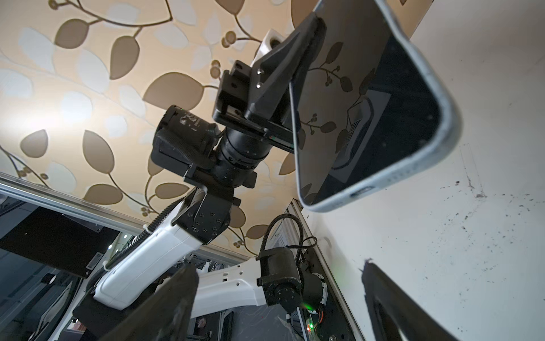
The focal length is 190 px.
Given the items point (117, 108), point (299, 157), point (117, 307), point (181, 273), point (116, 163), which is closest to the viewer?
point (181, 273)

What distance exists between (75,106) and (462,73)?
86.0 cm

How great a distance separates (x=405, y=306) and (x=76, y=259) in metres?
0.891

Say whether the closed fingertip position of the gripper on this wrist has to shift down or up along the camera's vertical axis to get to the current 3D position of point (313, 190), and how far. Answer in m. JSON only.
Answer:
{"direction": "up", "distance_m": 0.038}

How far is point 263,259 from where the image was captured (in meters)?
0.369

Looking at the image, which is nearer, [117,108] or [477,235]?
[477,235]

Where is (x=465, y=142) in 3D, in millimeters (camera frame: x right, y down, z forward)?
(291, -34, 298)

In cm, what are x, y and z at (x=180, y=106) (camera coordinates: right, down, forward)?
(-27.3, -15.5, 52.5)

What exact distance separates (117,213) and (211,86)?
18.42 inches

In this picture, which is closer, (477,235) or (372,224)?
(477,235)

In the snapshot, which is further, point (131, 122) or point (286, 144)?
point (131, 122)

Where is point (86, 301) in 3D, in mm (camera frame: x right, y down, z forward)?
(-269, 175, 265)

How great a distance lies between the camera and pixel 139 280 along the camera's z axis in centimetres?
27.2

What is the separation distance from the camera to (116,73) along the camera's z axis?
0.473 meters

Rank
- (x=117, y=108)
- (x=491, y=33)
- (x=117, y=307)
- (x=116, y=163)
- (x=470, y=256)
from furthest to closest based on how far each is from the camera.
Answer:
(x=116, y=163) > (x=117, y=108) > (x=491, y=33) > (x=117, y=307) > (x=470, y=256)

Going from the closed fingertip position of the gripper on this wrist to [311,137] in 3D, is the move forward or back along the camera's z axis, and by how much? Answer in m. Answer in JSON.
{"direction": "forward", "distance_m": 0.020}

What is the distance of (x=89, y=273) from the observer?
0.606 m

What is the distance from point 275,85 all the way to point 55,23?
0.606 m

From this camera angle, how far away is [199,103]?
1.748 ft

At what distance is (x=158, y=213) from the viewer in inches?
24.30

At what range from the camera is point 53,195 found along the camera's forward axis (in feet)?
1.729

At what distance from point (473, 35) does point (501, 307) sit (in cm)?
42.8

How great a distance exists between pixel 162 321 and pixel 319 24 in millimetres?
184

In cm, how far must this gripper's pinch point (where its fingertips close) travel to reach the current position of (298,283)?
29.0

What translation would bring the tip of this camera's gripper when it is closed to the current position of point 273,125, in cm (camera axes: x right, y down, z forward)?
(-0.4, -8.6, 8.3)

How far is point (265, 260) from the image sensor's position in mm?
367

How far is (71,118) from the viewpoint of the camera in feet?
1.596
